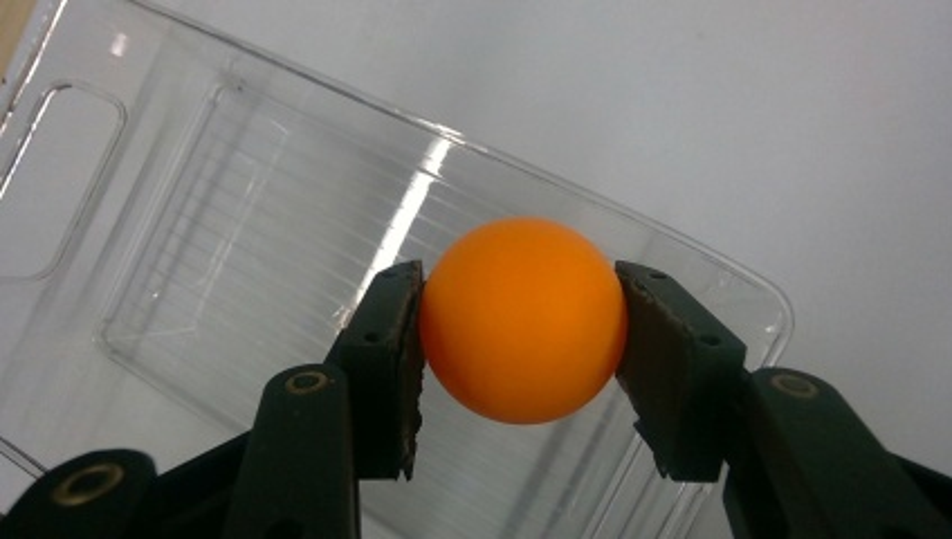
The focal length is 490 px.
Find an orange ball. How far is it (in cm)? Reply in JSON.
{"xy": [524, 315], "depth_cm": 7.4}
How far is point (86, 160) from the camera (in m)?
0.26
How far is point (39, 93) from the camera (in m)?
0.27
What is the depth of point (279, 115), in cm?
24.1
